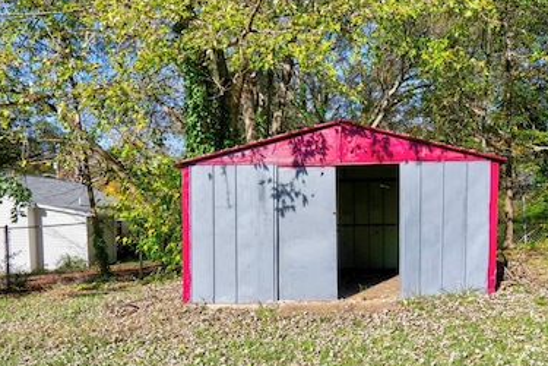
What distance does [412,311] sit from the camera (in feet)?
20.6

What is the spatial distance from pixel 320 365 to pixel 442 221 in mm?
3741

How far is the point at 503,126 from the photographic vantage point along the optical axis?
41.2 feet

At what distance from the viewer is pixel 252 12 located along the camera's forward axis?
7.63 metres

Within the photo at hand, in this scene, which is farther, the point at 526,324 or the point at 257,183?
the point at 257,183

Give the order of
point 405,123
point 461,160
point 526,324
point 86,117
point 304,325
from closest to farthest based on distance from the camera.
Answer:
point 526,324 → point 304,325 → point 461,160 → point 86,117 → point 405,123

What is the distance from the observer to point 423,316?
232 inches

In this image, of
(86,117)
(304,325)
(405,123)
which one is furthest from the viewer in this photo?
(405,123)

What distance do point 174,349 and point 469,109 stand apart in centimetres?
1052

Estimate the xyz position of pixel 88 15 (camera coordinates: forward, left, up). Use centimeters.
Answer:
(838, 286, 261)

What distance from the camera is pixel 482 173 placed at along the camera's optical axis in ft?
23.3

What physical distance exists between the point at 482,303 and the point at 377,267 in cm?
475

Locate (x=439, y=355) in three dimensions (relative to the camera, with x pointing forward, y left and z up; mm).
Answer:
(4329, -1611, -1675)

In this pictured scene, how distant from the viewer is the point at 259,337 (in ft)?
18.2

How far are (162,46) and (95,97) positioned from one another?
1297 mm

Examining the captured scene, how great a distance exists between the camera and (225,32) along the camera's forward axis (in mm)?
8046

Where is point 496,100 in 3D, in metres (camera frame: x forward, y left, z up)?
(12.61, -6.12, 2.28)

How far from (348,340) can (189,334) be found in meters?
2.01

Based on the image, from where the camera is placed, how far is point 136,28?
25.6 feet

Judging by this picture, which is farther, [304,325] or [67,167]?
[67,167]

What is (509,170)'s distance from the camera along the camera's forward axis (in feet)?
41.8

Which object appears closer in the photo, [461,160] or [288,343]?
[288,343]

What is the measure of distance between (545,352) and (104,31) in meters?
8.15
